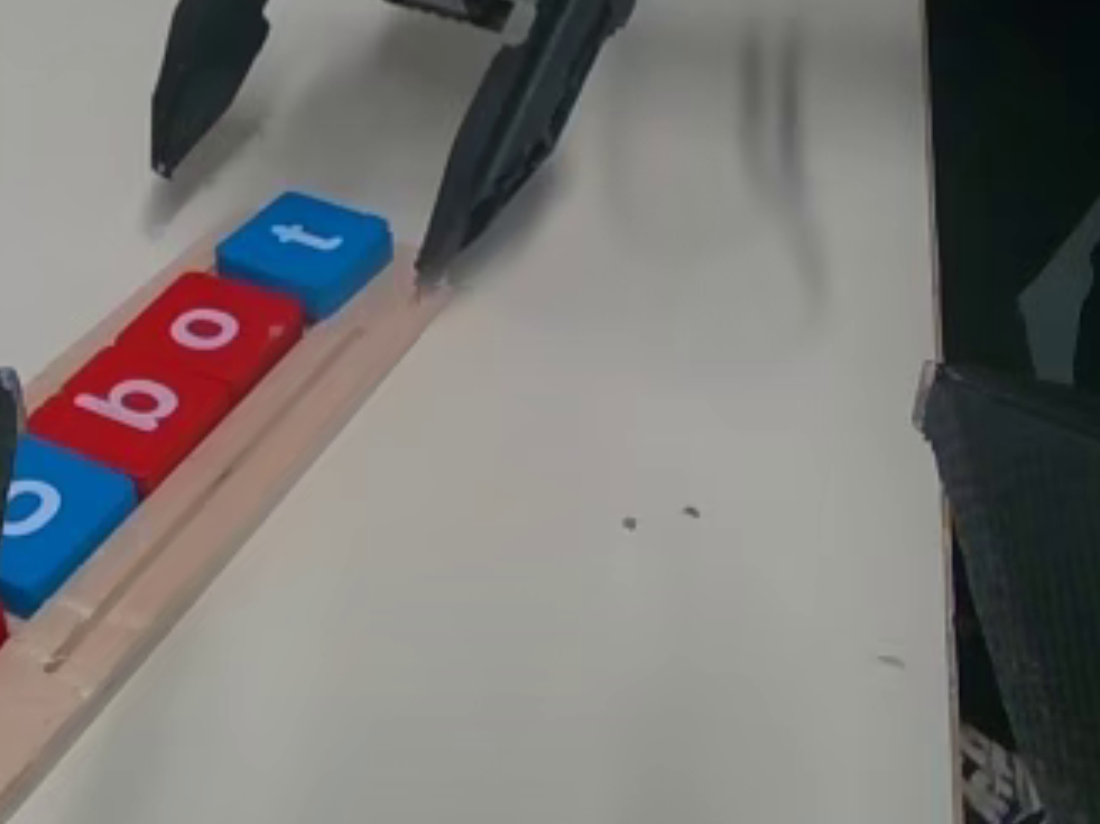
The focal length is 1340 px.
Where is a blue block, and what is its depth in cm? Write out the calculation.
Pixel: (311, 250)
Edges: (253, 221), (368, 279)
Span in pixels = √((368 − 253)² + (279 − 221)²) = 129 px
Real span ≈ 3.1 cm
Distance from the camera = focal length × real span ÷ span in pixels = 1340 × 3.1 ÷ 129 = 32.2 cm
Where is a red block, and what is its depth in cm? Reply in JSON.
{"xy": [220, 327], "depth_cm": 28.3}
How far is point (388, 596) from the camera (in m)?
0.235
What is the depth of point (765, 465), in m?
0.260
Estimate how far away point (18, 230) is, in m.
0.330
